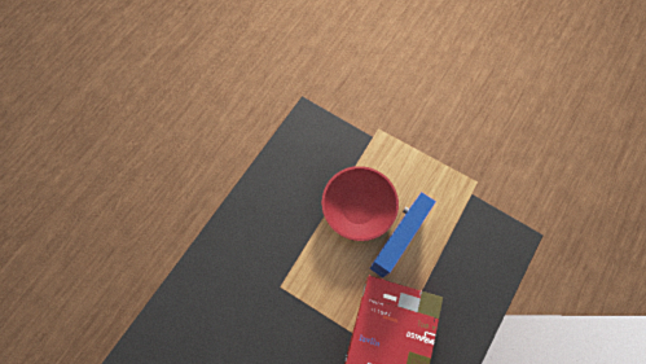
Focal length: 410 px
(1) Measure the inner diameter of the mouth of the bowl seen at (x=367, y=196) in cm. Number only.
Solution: 13.0
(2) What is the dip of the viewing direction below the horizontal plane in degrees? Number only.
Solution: 72
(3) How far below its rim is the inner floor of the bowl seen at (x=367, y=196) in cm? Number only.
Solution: 4.0
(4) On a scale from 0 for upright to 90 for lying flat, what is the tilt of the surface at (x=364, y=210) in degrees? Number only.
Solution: 90
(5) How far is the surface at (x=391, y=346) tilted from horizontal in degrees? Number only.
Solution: 0
